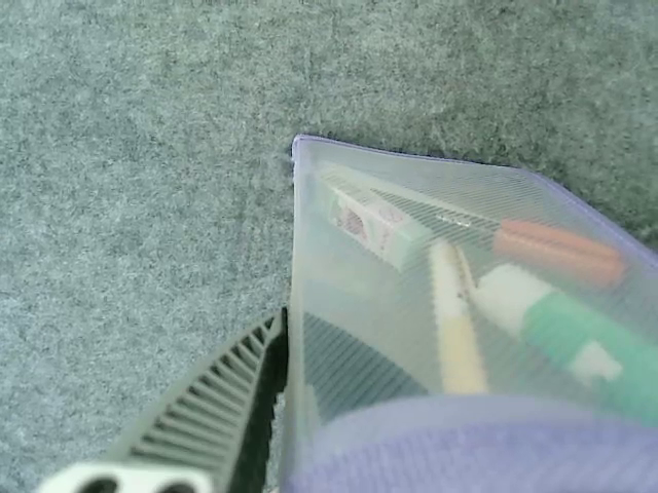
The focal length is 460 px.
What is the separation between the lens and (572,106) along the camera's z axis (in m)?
0.25

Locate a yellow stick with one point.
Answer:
(458, 329)

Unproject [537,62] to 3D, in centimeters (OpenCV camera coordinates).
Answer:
(11.1, -9.8, 24.7)

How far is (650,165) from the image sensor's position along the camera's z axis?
251 mm

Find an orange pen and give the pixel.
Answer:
(555,252)

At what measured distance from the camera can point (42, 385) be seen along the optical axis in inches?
10.01

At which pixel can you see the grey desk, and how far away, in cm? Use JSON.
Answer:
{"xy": [135, 205], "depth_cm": 24.9}

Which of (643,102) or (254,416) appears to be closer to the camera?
(254,416)

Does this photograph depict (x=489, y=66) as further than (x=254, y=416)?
Yes

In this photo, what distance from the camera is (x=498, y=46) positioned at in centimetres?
24.7

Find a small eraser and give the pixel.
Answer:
(375, 220)

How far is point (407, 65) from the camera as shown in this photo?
247 millimetres

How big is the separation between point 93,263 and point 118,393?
73mm

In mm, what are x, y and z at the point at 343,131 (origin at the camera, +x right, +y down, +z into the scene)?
(9, -61, 248)

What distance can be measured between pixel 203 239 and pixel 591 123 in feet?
0.71

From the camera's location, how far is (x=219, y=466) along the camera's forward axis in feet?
0.26

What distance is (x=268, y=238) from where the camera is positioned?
251 millimetres

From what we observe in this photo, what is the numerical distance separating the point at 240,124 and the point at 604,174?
0.20 meters

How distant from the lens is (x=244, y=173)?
249 mm

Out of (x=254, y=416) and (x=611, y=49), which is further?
(x=611, y=49)

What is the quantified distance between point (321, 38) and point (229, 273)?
0.440 ft
